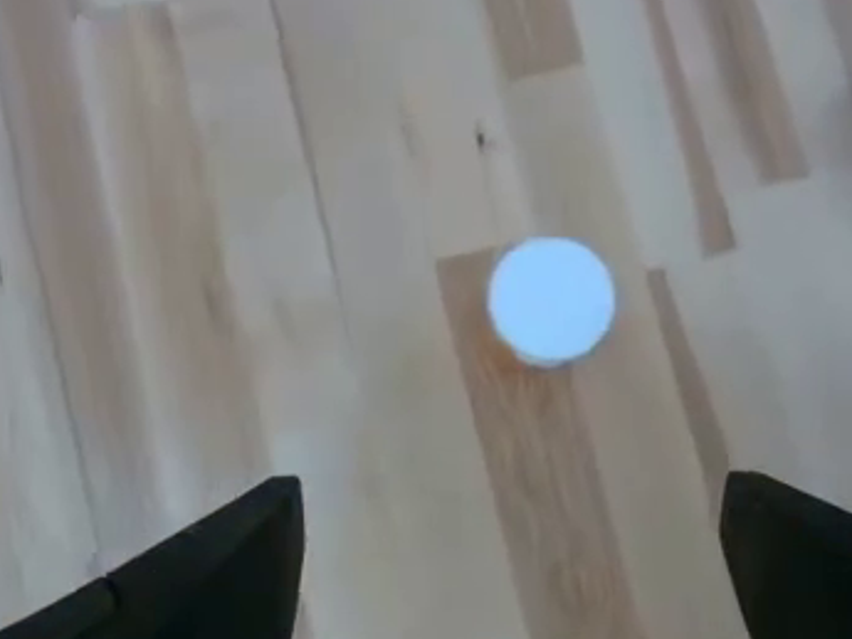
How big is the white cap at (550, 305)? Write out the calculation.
Real size ≈ 4.6 cm
Edge pixels: (550, 238), (550, 366)
Size in the image = 366 − 238 = 128 px
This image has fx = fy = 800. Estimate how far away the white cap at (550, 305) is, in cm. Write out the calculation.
Depth = focal length × real size / size in the image = 800 × 4.6 / 128 = 28.7 cm
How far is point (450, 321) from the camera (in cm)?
34.9
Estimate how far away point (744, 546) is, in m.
0.100
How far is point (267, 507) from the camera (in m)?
0.095
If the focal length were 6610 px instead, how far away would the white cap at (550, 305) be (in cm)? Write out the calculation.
Depth = focal length × real size / size in the image = 6610 × 4.6 / 128 = 237.5 cm
